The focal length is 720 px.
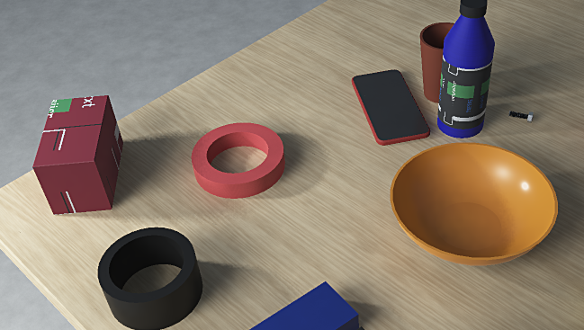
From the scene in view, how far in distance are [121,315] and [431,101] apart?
1.624 ft

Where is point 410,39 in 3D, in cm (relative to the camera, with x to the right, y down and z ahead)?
(17.8, -18.9, 108.5)

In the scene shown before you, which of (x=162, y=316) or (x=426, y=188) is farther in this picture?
(x=426, y=188)

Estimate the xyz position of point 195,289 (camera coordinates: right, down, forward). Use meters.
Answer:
(-0.099, 0.128, 0.742)

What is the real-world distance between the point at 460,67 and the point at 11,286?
138.3 centimetres

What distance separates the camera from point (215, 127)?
965 mm

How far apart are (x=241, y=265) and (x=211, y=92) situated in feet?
1.058

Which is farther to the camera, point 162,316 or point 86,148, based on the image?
point 86,148

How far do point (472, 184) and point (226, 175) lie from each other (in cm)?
28.9

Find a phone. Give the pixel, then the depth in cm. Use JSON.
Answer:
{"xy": [390, 107], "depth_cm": 95.6}

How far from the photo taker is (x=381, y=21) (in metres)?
1.128

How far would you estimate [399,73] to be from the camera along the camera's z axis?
1.010 m

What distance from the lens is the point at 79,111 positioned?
88.1cm

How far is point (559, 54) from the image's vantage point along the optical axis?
1030mm

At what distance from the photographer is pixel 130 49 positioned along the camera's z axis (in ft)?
8.410

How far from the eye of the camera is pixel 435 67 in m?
0.926

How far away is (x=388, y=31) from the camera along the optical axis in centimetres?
110.4
